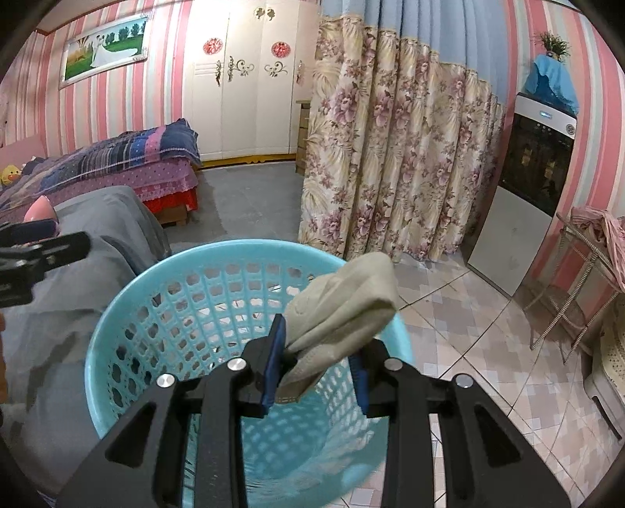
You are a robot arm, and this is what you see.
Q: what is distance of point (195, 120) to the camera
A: approximately 197.3 cm
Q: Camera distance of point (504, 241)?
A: approximately 93.4 cm
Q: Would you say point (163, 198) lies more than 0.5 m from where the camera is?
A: yes
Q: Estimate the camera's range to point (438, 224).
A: approximately 98.1 cm
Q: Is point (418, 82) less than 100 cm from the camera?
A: yes
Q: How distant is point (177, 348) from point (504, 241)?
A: approximately 134.1 cm
